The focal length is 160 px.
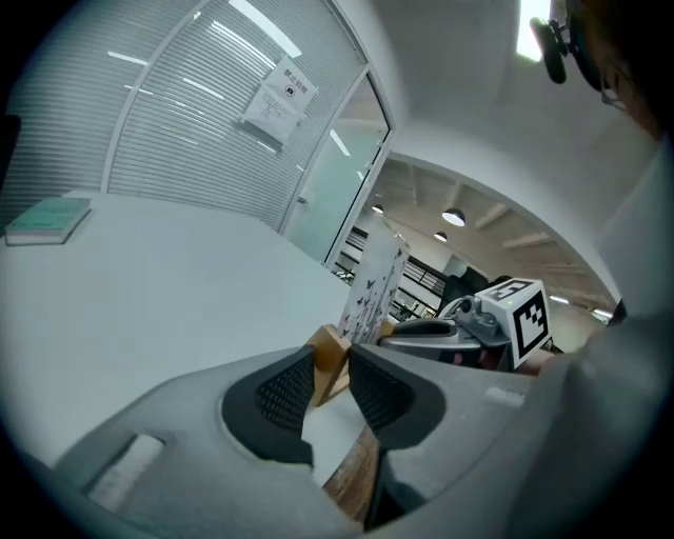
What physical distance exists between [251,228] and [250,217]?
247 millimetres

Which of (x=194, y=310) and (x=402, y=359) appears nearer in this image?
(x=402, y=359)

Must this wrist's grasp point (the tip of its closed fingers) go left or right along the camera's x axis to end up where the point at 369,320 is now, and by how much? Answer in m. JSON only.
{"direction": "right", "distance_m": 0.020}

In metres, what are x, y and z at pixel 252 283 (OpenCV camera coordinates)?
(-0.193, 0.038, 0.341)

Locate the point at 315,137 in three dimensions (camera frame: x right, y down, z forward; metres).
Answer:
(-0.149, -0.951, 0.965)

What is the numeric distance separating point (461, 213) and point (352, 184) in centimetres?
234.0

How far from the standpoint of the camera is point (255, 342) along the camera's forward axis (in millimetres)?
214

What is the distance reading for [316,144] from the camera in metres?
1.011

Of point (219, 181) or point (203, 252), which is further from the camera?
point (219, 181)

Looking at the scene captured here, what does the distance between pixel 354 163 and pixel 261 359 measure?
85.16 inches

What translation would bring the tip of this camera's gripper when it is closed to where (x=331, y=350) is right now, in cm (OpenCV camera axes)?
(-1.1, 0.6, -0.4)

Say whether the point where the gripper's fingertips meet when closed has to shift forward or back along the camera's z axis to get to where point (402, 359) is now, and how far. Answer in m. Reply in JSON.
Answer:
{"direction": "back", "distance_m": 0.030}

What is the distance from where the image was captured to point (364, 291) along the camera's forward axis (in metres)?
0.116

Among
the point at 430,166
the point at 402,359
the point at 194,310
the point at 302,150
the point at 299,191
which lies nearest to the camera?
the point at 402,359

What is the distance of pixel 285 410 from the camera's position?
0.069 m

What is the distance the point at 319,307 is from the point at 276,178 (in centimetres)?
95.5

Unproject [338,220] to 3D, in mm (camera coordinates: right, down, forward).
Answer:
(36, -615, 2028)

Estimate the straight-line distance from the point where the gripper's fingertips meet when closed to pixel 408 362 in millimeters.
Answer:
47

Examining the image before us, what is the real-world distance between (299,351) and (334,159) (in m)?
1.953

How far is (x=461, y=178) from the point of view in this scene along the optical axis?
1455 mm

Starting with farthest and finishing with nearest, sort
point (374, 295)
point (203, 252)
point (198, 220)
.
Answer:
point (198, 220)
point (203, 252)
point (374, 295)

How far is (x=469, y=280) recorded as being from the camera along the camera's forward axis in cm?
119.3

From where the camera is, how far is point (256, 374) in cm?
6.6

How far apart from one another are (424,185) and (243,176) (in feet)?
15.420

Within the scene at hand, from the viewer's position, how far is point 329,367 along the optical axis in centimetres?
10.7

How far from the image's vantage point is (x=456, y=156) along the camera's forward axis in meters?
1.401
